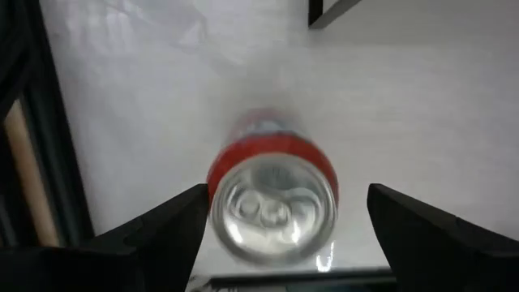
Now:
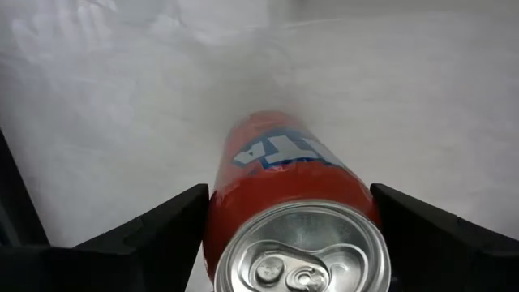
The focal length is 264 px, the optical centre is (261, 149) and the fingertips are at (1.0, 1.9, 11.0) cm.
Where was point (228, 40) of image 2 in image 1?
[245, 53]
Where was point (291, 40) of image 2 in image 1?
[300, 57]
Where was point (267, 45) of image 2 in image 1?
[277, 60]
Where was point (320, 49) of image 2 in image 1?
[326, 67]
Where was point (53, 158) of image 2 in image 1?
[98, 152]
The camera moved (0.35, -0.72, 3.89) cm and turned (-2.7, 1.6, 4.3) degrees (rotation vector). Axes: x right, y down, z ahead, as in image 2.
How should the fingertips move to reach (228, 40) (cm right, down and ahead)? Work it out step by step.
In image 1: (245, 53)
Lens distortion: small
Corrected for the turn = (245, 53) rotated by (2.7, -1.6, -4.3) degrees = (229, 40)
Shift in x = 229 − 228 = 1 px, too small to triangulate
Estimated depth ≈ 17.4 cm
Right of the camera = (x − centre x) × depth / focal length = (228 − 261) × 17.4 / 264 = -2.2 cm
Down from the camera = (y − centre y) × depth / focal length = (40 − 149) × 17.4 / 264 = -7.2 cm
From the fingertips = (right, down, depth) − fingertips = (-2.2, -7.2, 17.4) − (1.0, 1.9, 11.0) = (-3.2, -9.1, 6.4) cm
Between the fingers? no
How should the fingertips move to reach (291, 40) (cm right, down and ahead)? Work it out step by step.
In image 1: (300, 57)
Lens distortion: small
Corrected for the turn = (300, 57) rotated by (2.7, -1.6, -4.3) degrees = (286, 41)
Shift in x = 286 − 291 = -5 px, too small to triangulate
Estimated depth ≈ 17.7 cm
Right of the camera = (x − centre x) × depth / focal length = (291 − 261) × 17.7 / 264 = 2.0 cm
Down from the camera = (y − centre y) × depth / focal length = (40 − 149) × 17.7 / 264 = -7.3 cm
From the fingertips = (right, down, depth) − fingertips = (2.0, -7.3, 17.7) − (1.0, 1.9, 11.0) = (1.0, -9.2, 6.7) cm
Between the fingers? no
